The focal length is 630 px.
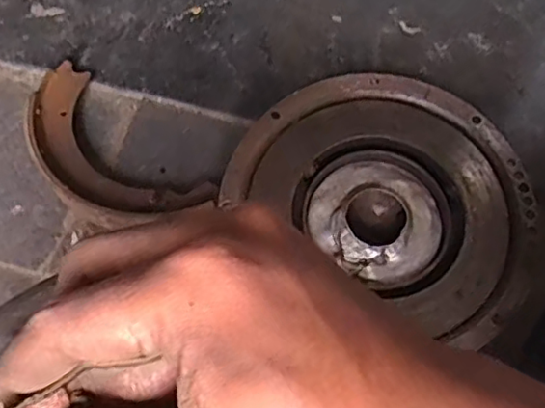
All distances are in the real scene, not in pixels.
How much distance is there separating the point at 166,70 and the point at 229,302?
53.6 cm

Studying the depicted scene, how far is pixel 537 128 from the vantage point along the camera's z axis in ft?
2.064

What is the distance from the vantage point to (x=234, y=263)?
0.157 meters

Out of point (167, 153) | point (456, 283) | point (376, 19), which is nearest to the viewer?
point (456, 283)

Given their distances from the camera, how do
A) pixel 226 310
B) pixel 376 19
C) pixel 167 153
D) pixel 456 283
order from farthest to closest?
1. pixel 376 19
2. pixel 167 153
3. pixel 456 283
4. pixel 226 310

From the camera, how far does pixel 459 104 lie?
559 mm

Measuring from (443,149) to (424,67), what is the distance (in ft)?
0.436

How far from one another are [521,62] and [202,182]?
364 millimetres

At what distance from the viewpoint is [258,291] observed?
156mm

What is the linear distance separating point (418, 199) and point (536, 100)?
19.6 centimetres

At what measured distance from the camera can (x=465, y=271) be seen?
0.509 metres

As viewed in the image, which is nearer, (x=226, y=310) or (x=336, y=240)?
(x=226, y=310)

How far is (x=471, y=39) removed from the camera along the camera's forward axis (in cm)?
67.0

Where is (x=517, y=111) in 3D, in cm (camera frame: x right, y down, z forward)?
(25.3, -9.6, 63.9)

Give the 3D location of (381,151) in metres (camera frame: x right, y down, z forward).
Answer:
(0.099, -0.047, 0.566)

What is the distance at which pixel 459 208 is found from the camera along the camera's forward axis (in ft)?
1.759

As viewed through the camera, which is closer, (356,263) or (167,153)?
(356,263)

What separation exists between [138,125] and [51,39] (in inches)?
5.61

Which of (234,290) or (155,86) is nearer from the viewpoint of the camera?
(234,290)

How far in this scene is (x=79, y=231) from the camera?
595mm

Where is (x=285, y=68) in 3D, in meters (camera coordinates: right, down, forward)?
(0.013, -0.143, 0.658)

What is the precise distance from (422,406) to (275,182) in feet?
1.276

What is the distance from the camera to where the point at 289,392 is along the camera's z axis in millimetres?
146
